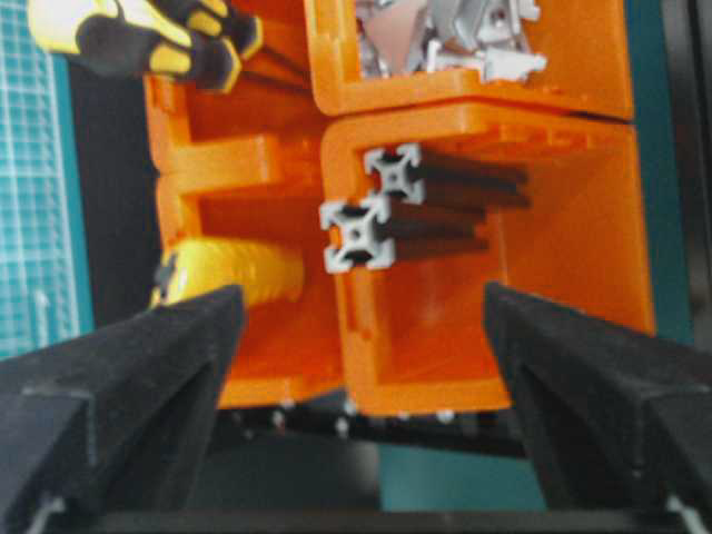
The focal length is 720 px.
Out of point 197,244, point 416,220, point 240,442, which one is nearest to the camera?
point 416,220

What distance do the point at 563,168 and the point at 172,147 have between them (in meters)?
0.190

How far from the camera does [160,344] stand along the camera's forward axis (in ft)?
0.354

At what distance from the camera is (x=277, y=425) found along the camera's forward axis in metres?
0.486

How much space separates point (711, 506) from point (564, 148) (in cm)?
26.2

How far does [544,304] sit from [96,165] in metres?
0.370

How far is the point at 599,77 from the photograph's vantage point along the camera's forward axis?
34.4 cm

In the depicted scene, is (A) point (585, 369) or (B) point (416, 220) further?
(B) point (416, 220)

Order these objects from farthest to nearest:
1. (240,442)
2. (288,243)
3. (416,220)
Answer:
(240,442), (288,243), (416,220)

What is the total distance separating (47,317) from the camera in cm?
41.8

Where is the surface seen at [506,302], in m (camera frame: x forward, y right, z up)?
(0.138, 0.030, -0.005)

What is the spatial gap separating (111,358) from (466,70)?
181mm

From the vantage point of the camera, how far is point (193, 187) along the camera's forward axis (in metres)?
0.310

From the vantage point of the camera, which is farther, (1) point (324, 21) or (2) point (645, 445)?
(1) point (324, 21)

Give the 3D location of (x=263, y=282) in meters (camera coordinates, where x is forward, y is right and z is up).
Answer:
(0.337, -0.041, -0.002)

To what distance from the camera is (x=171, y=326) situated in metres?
0.117

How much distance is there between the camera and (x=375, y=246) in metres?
0.211

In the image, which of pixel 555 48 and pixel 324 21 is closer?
pixel 324 21

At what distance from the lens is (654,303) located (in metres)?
0.349

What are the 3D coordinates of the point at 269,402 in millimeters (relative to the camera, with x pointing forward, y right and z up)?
(304, -34, -52)

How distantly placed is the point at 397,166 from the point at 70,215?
0.847 ft

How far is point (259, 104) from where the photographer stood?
37.8 cm

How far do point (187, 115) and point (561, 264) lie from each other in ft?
0.649
